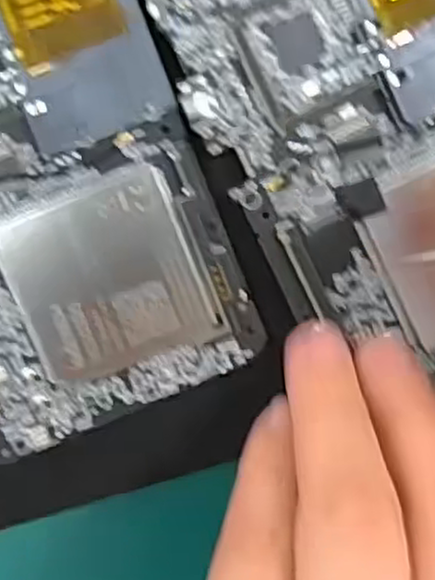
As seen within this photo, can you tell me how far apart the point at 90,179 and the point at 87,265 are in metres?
0.020

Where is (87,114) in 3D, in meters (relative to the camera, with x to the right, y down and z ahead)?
(-0.029, -0.039, 0.158)

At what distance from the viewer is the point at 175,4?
0.162m

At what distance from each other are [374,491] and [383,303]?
2.29 inches

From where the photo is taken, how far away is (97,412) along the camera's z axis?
0.171 m

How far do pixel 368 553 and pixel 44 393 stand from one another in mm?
80

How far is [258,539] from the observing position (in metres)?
0.137

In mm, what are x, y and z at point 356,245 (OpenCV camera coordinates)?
(33, -11, 177)

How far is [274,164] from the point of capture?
0.170 metres

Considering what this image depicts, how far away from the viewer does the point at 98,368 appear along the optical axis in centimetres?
16.8

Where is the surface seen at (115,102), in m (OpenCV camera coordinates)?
(-0.023, -0.041, 0.159)

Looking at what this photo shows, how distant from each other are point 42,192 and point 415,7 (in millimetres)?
93

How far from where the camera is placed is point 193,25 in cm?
16.3

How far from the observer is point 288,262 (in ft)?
0.576

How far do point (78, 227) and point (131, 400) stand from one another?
0.140ft

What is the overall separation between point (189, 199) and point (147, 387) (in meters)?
0.045

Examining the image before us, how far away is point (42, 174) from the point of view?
0.532 ft

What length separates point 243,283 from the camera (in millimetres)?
174
